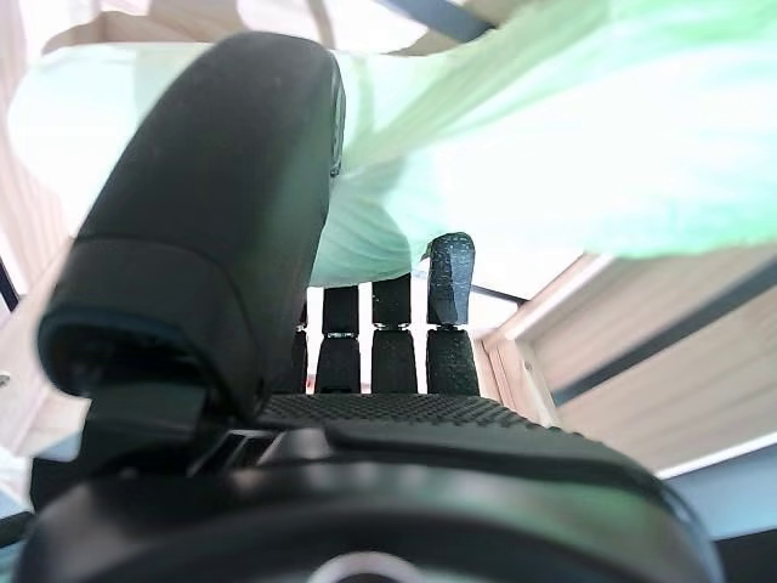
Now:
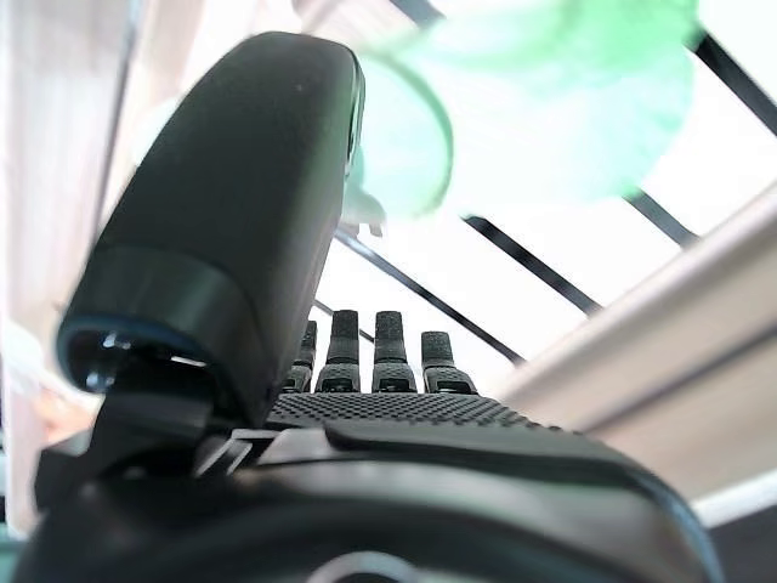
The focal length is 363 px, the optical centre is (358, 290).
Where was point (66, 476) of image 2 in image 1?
on the gripper
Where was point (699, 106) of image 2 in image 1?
out of view
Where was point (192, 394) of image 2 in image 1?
on the gripper
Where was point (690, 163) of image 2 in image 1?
out of view
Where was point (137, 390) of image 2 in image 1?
on the gripper
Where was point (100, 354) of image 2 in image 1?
on the gripper
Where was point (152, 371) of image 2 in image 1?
on the gripper
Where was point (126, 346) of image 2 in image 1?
on the gripper
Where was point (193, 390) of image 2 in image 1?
on the gripper
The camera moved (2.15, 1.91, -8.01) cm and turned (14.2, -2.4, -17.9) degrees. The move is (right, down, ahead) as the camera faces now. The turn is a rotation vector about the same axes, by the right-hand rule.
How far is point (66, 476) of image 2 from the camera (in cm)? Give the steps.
Match in image 1: it moves with the camera, so can't triangulate
Depth: about 5.1 cm
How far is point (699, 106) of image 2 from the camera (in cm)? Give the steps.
Match in image 1: out of view, so can't triangulate
Depth: about 20.7 cm
